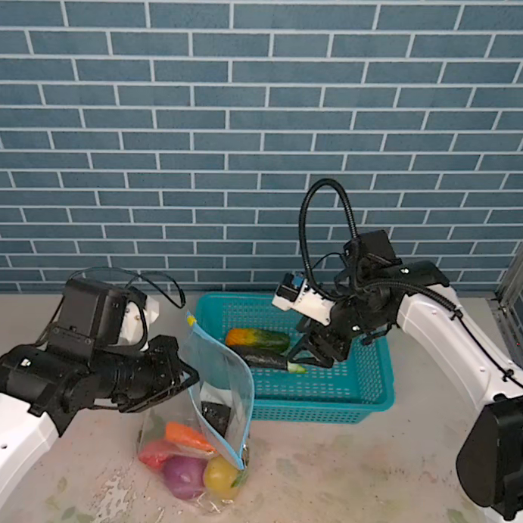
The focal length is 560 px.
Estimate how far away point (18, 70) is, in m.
0.890
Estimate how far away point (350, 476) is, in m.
0.963
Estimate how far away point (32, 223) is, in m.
1.119
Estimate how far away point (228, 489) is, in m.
0.875
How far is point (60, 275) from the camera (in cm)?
123.5
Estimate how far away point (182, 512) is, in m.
0.917
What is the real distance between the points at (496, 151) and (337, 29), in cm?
37.7
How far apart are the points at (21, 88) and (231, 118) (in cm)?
34.9
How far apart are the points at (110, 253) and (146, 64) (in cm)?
41.0
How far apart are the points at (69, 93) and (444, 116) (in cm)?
63.6
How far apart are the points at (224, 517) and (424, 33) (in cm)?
81.8
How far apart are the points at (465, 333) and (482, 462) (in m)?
0.143
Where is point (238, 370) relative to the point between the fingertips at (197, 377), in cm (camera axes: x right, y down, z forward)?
5.5, -0.7, 4.2
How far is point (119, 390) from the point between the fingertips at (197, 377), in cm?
14.8
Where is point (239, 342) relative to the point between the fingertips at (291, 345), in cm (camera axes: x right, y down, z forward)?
-8.0, -0.6, 18.1
